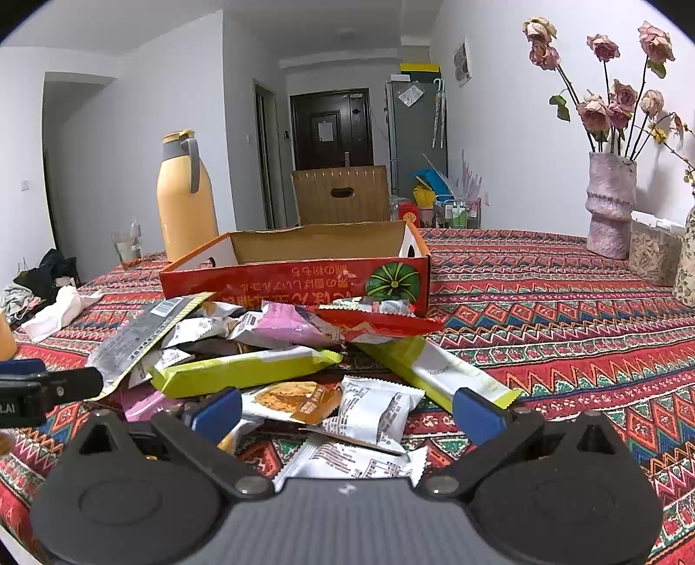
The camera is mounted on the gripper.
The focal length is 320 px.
Point column 350, row 104 closer than 2 meters to the lens?
No
what depth is point column 406, row 167 at
(in m)
Close to 2.8 meters.
how far behind point column 595, row 226, depth-wise, is point column 563, row 169? (in m)
Close to 0.3 meters.
Depth to point column 299, row 164, please. (in m)
4.5 meters.
How far off is point column 297, row 116 from whoever took this picture? (in m)
Around 4.2 meters.
Work out how far point column 342, row 409 is from the camera's viewpoint. (in m)
Around 0.2 meters.
